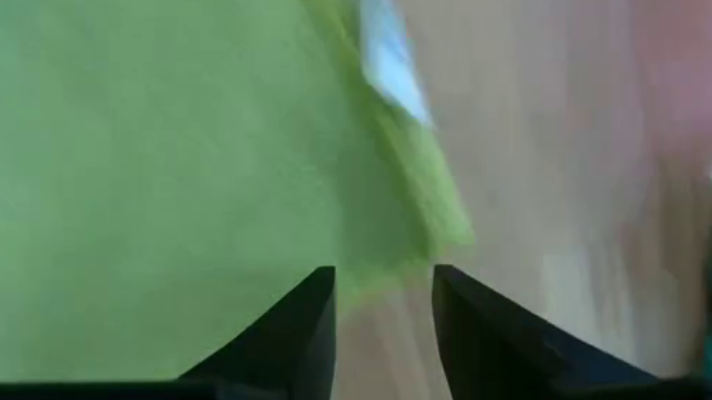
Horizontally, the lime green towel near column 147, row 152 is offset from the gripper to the left.
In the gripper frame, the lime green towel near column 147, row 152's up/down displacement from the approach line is twenty-eight millimetres up.
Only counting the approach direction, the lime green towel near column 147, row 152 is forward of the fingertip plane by fifteen millimetres.
